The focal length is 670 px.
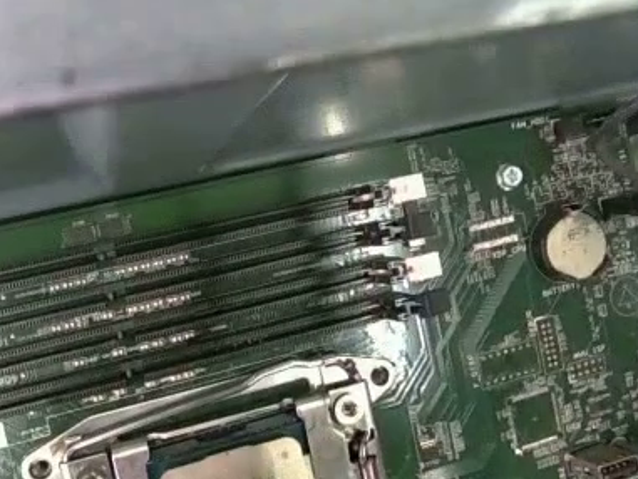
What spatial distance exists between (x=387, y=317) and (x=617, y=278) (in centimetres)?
7.8

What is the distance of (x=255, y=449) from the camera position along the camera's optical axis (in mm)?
172

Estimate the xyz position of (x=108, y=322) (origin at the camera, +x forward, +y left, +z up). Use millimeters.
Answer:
(168, 55, -22)

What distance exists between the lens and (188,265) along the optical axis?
0.570 ft

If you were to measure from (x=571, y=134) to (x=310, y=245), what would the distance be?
0.090 metres

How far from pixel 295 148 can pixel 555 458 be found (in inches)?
4.88

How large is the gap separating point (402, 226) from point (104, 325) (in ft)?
0.269

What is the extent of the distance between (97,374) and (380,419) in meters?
0.080

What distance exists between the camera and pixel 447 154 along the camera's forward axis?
19.9 cm

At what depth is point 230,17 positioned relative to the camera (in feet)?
0.092

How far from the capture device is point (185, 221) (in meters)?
0.175

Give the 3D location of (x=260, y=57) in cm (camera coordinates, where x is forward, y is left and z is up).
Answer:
(2.9, 0.3, 0.8)

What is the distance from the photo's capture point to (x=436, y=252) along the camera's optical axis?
177 millimetres

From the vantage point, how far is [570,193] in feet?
0.691

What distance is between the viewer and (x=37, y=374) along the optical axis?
0.533 feet

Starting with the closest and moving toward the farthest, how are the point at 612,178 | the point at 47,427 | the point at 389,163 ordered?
the point at 47,427 → the point at 389,163 → the point at 612,178

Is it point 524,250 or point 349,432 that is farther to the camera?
point 524,250

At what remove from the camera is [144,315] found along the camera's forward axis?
0.559ft

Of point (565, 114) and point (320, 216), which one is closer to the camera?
point (320, 216)

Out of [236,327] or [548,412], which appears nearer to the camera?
[236,327]

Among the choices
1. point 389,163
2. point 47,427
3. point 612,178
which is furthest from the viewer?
point 612,178

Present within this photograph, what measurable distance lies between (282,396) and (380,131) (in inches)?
3.00

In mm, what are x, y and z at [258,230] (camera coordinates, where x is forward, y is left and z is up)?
(179, 17, 2)
